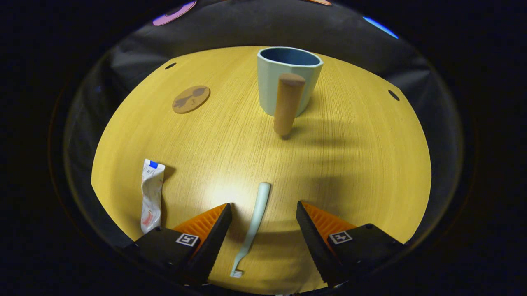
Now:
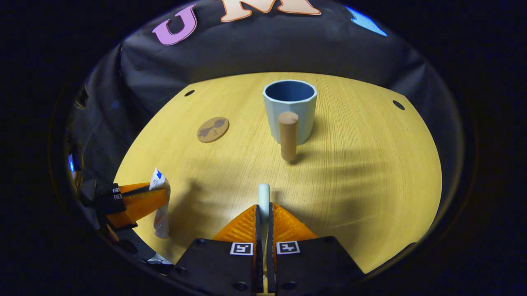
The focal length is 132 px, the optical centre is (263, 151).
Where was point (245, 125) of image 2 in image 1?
[229, 93]
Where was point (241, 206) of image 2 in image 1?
[224, 189]
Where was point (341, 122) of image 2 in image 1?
[338, 100]
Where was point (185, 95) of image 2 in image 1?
[166, 68]
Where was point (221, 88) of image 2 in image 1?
[205, 58]
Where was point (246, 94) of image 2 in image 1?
[232, 64]
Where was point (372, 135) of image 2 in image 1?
[369, 118]
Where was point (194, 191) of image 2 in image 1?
[167, 171]
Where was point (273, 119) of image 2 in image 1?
[267, 83]
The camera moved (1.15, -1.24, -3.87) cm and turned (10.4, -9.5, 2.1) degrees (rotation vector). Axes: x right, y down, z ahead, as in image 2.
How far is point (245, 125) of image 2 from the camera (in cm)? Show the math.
Match in image 1: (229, 93)
Lens distortion: too large to triangulate
Estimated depth ≈ 28.3 cm
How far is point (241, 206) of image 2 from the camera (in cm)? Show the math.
Match in image 1: (224, 189)
Lens distortion: too large to triangulate
Estimated depth ≈ 18.3 cm
